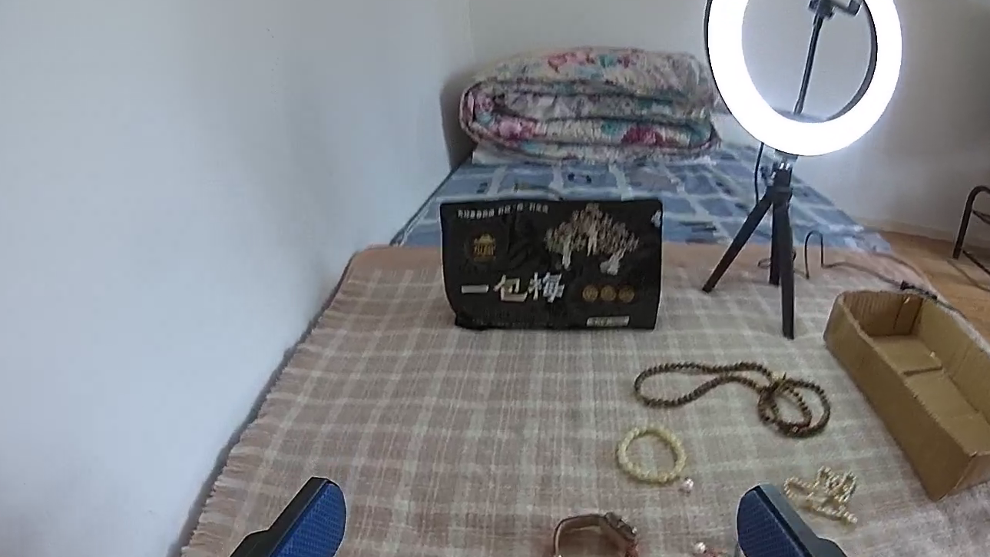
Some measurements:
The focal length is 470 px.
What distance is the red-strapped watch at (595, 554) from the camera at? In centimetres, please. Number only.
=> 30.9
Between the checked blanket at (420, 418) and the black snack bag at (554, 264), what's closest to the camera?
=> checked blanket
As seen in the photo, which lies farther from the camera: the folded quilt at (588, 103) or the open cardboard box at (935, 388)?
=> folded quilt
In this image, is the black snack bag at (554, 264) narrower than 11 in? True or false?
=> True
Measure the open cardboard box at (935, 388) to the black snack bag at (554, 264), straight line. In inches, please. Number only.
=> 18.6
